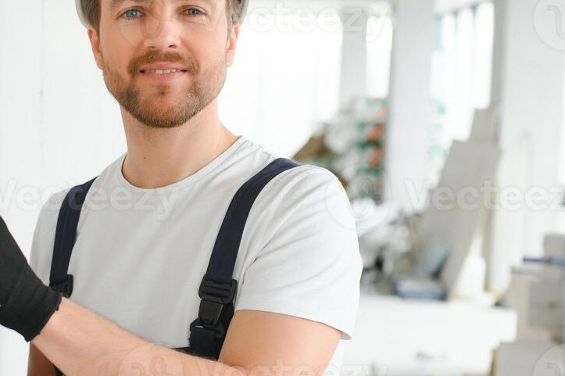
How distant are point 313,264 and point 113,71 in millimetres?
434

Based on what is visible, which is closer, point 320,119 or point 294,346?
point 294,346

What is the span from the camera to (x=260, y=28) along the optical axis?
644 inches

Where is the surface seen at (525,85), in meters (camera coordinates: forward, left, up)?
(8.41, -2.22, 0.94)

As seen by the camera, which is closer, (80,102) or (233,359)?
(233,359)

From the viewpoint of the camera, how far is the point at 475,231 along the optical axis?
343 inches

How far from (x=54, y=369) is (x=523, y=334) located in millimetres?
3408

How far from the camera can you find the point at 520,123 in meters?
8.42

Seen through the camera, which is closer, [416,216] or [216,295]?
[216,295]

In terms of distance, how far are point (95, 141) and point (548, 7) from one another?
268 inches

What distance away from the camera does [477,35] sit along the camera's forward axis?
49.6 feet

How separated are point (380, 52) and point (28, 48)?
1450cm

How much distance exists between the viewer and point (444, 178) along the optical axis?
964 cm

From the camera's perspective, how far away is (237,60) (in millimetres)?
17203

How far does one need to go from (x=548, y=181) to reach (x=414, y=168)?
3.49 m

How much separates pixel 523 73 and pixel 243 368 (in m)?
7.74

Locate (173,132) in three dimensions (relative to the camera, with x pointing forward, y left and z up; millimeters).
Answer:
(1352, 167, 85)

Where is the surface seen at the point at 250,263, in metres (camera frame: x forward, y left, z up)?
(1.21, 0.04, -0.10)

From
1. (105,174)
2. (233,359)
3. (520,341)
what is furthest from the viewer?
(520,341)

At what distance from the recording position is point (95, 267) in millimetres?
1357

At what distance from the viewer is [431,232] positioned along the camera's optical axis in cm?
963

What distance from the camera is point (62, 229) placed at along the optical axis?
55.9 inches

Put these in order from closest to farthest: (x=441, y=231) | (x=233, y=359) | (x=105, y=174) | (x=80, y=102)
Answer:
1. (x=233, y=359)
2. (x=105, y=174)
3. (x=80, y=102)
4. (x=441, y=231)
